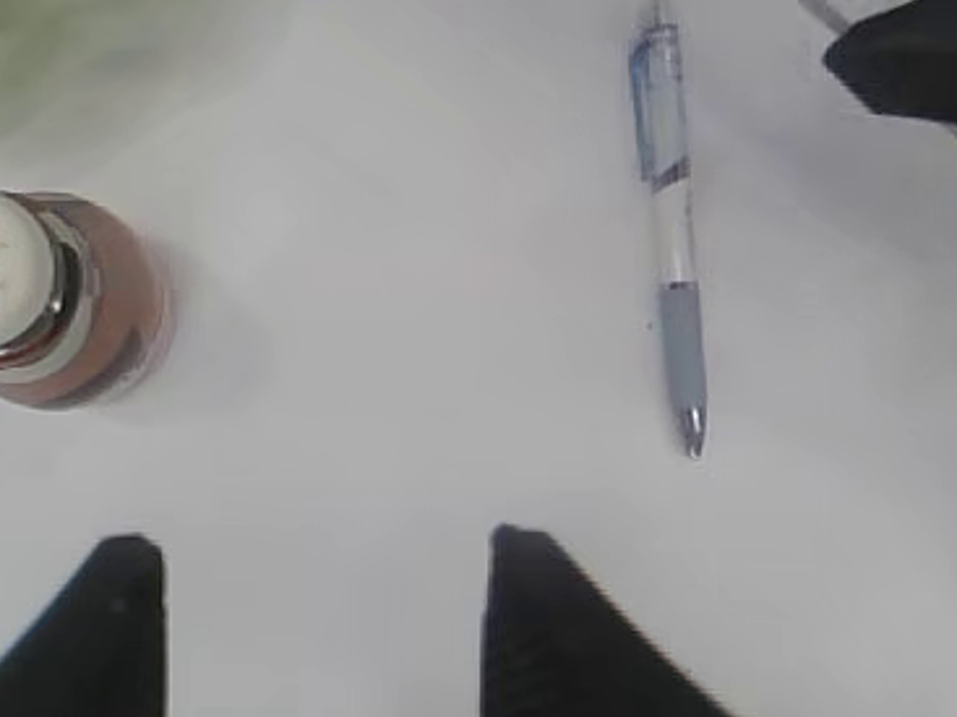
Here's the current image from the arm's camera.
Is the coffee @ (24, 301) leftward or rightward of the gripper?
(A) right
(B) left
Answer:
B
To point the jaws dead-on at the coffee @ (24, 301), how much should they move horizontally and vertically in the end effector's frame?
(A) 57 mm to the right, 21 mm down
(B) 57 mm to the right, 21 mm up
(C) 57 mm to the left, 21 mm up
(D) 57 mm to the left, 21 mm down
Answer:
D
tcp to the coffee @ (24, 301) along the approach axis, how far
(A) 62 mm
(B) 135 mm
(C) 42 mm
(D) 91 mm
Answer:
B
